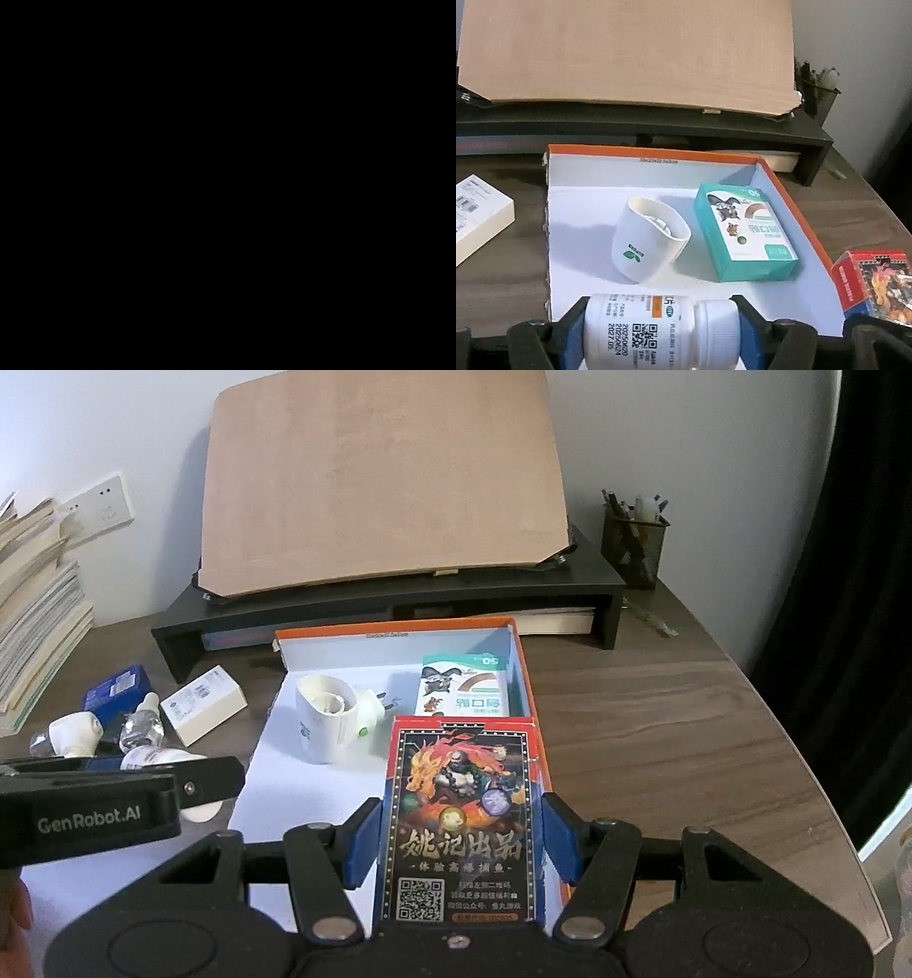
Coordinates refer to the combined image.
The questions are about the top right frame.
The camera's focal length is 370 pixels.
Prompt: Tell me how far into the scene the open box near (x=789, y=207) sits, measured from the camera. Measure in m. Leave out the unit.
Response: 0.359

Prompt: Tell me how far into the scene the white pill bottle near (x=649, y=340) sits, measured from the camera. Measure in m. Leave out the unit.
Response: 0.116

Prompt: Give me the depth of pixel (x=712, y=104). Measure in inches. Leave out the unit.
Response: 15.6

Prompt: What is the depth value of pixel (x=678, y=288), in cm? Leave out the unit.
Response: 29.8

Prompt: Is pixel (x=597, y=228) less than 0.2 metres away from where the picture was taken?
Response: no

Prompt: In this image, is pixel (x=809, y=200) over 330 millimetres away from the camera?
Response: yes

